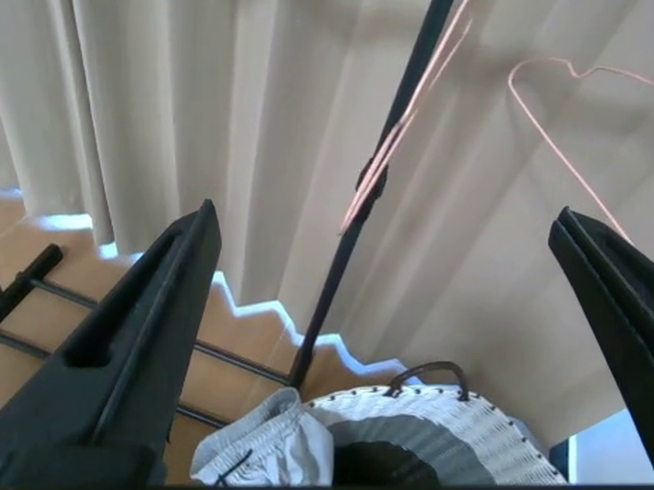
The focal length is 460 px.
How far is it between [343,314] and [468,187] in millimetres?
562

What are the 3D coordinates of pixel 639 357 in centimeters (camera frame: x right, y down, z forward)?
(8.9, 3.2, 12.7)

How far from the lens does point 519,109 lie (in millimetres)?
730

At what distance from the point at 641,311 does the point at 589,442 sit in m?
1.188

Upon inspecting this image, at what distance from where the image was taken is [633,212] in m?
0.823

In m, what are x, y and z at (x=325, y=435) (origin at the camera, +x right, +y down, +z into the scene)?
(-0.002, 0.315, 0.766)

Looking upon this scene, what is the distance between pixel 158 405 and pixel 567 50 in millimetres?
729

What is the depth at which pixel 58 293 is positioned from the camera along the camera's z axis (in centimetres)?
120.8

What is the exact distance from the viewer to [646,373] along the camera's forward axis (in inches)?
4.85

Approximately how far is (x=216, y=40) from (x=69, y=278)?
80.8 centimetres

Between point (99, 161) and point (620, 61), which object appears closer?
point (620, 61)

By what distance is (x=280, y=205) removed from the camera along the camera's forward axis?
1.015m

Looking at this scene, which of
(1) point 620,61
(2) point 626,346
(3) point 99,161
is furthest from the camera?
(3) point 99,161

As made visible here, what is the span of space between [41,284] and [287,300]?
0.623m

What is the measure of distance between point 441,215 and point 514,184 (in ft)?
0.515

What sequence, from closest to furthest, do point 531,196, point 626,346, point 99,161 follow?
point 626,346 → point 531,196 → point 99,161

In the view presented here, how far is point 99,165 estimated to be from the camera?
1110mm

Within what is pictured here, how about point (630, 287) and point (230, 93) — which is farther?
point (230, 93)

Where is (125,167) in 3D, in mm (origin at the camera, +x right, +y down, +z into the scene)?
(-446, -172, 1043)

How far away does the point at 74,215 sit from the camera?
1.237 meters

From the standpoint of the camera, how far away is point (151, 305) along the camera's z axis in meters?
0.138

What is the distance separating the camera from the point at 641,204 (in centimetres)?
80.5
